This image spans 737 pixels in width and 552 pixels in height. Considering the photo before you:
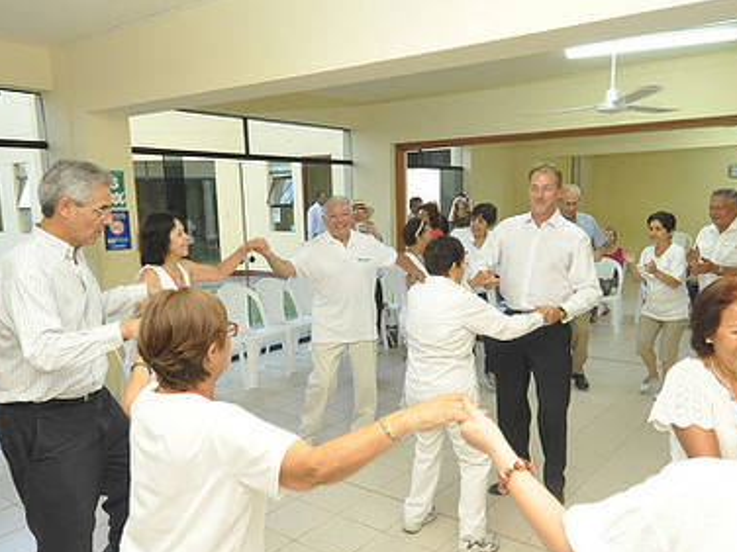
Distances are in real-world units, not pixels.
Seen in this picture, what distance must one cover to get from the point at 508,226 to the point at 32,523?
2706mm

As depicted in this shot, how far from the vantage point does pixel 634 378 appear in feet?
18.4

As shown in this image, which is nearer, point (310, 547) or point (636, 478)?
point (310, 547)

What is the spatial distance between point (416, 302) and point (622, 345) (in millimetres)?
4951

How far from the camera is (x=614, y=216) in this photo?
12.7m

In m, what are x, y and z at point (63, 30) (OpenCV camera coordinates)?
(-2.15, -1.74, 4.50)

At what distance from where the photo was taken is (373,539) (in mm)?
3086

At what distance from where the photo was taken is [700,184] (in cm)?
1149

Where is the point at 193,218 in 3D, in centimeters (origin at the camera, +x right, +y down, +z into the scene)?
(-183, -60, 649)

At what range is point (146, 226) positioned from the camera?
317cm

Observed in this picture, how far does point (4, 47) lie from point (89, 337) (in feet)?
12.3

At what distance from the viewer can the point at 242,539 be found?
1.37 metres

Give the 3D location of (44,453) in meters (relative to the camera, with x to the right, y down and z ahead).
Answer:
(-1.20, 0.66, 2.28)

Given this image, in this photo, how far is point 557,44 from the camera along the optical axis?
292 centimetres

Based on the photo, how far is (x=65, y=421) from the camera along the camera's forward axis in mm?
2319

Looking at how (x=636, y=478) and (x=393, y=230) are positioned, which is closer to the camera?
(x=636, y=478)

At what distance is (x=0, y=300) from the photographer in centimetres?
227

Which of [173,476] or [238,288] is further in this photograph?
[238,288]

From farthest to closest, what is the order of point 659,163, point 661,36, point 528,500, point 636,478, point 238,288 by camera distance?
point 659,163
point 238,288
point 661,36
point 636,478
point 528,500

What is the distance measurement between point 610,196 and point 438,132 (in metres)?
6.91

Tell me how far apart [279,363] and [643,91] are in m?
4.40

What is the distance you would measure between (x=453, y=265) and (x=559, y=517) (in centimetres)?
194

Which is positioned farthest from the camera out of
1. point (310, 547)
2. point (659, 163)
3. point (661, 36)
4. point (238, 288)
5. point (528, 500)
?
point (659, 163)
